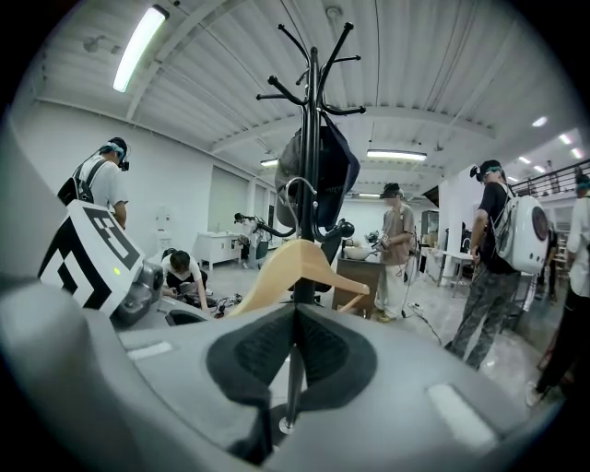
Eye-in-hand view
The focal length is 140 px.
depth at the spot at pixel [412, 190]:
3.9 metres
camera distance difference the spot at pixel [263, 164] vs the spot at pixel [271, 300]:
3.1 metres
camera range to the spot at pixel [383, 166]:
3.2 metres
nearest to cam (the spot at pixel [242, 277]|the spot at pixel [294, 255]):
the spot at pixel [294, 255]
camera range to the spot at pixel [230, 239]:
3.3 metres
